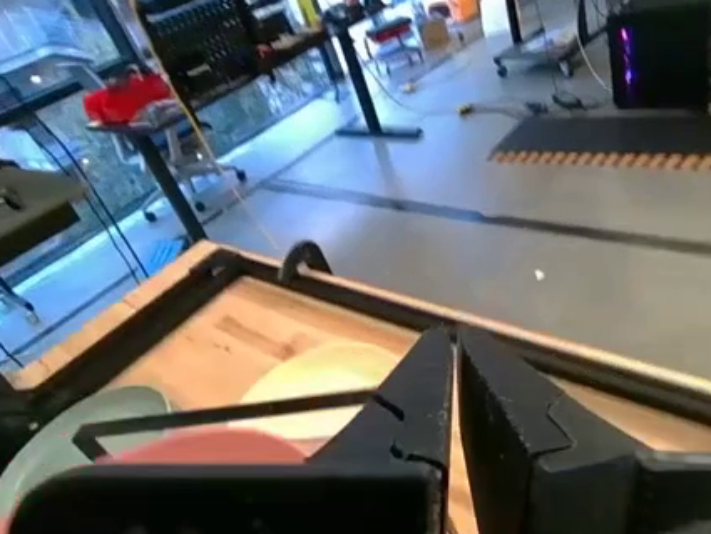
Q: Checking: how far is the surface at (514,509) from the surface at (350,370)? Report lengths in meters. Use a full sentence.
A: The vector from the surface at (514,509) to the surface at (350,370) has a length of 0.51 m.
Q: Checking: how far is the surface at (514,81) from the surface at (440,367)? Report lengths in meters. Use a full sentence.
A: The vector from the surface at (514,81) to the surface at (440,367) has a length of 4.05 m.
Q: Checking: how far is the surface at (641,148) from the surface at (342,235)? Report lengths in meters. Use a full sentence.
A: The vector from the surface at (641,148) to the surface at (342,235) has a length of 1.52 m.
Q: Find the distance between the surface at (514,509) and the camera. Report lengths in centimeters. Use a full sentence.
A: From the lens, the surface at (514,509) is about 7 cm away.
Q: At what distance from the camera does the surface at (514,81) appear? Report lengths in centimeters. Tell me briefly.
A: The surface at (514,81) sits 374 cm from the camera.
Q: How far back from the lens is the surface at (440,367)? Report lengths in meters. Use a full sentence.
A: The surface at (440,367) lies at roughly 0.08 m from the camera.
